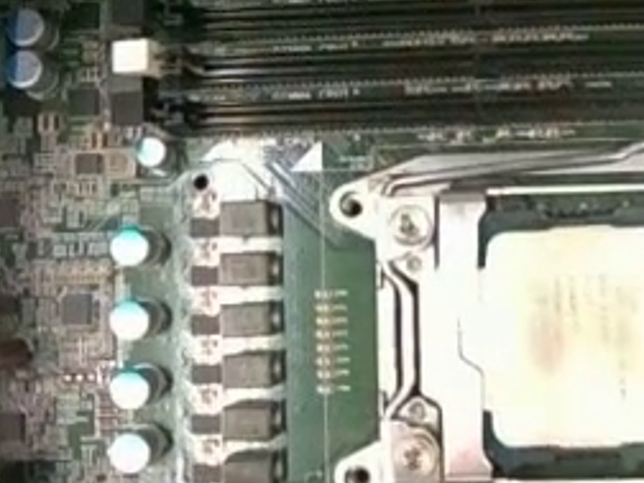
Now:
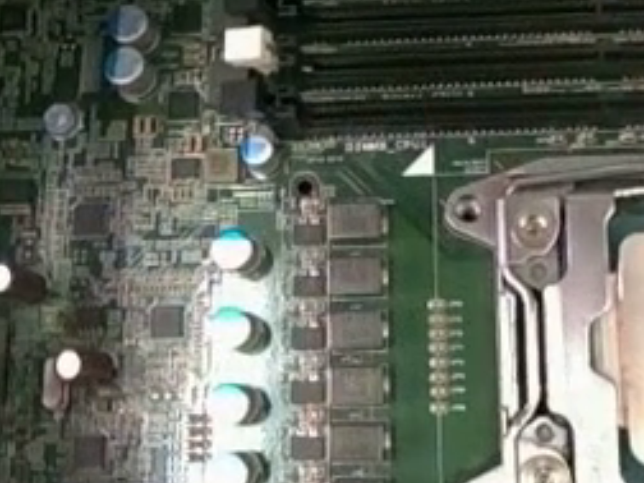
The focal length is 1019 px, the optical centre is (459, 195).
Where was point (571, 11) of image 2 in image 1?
[451, 12]
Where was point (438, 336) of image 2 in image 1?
[324, 323]
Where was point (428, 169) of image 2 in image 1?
[315, 165]
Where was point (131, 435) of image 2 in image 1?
[47, 413]
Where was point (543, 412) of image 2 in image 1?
[416, 394]
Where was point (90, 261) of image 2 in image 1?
[4, 253]
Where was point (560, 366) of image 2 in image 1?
[433, 353]
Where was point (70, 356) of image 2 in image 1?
out of view
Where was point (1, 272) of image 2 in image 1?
out of view
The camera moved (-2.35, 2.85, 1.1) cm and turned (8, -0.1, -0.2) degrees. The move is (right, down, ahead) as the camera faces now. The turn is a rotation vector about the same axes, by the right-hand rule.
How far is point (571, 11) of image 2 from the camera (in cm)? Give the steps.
In image 1: (451, 12)
Lens distortion: small
Corrected for the turn = (451, 12) rotated by (-8, 0.1, 0.2) degrees = (453, 156)
Shift in y = 156 - 11 = 145 px
Pixels from centre = 156 - 195 = -39 px
Depth = (focal length * move down - pixels from centre * move ahead) / shift = (1019 * 2.85 - (-39) * 1.1) / 145 = (2904.15 - (-42.9)) / 145 = 2947.05 / 145 = 20.3 cm
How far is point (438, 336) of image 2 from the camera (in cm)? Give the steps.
In image 1: (324, 323)
Lens distortion: small
Corrected for the turn = (324, 323) rotated by (-8, 0.1, 0.2) degrees = (321, 471)
Shift in y = 471 - 336 = 135 px
Pixels from centre = 471 - 195 = 276 px
Depth = (focal length * move down - pixels from centre * move ahead) / shift = (1019 * 2.85 - 276 * 1.1) / 135 = (2904.15 - 303.6) / 135 = 2600.55 / 135 = 19.3 cm
